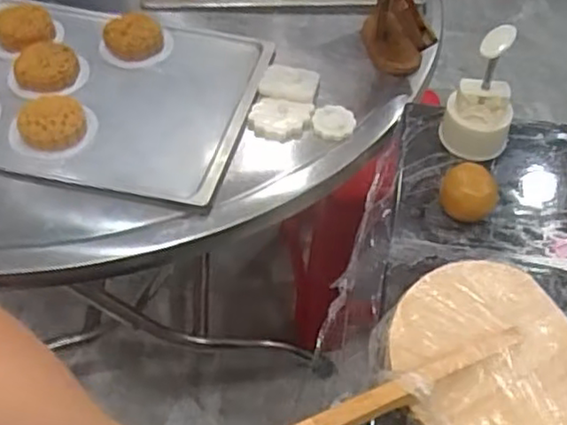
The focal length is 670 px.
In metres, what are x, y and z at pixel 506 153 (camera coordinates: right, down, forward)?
(0.272, -0.072, 0.790)

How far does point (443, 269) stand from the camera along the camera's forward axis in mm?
669

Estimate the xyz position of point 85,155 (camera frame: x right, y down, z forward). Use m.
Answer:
(-0.237, -0.072, 0.849)

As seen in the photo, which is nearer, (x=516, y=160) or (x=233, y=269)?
(x=516, y=160)

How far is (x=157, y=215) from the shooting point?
0.787 metres

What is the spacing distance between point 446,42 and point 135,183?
1.595 metres

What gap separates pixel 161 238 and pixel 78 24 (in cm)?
42.8

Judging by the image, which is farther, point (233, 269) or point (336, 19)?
point (233, 269)

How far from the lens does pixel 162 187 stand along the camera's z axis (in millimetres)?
794

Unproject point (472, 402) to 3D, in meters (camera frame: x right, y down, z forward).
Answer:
(0.164, 0.162, 0.581)

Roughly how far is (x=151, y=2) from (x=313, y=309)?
2.773 ft

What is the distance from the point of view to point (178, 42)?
1.008 m

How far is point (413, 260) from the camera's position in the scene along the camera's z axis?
2.318ft

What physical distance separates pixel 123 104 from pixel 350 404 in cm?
54.8

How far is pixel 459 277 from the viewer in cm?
65.8

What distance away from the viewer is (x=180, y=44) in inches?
39.58

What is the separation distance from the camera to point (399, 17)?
0.913 m

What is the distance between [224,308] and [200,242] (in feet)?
3.055

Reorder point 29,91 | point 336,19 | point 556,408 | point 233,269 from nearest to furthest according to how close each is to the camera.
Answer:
point 556,408, point 29,91, point 336,19, point 233,269

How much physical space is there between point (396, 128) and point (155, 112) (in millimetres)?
318

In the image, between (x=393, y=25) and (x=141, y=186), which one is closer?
(x=141, y=186)

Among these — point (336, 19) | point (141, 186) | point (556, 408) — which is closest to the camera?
point (556, 408)

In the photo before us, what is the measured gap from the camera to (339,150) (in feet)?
2.809
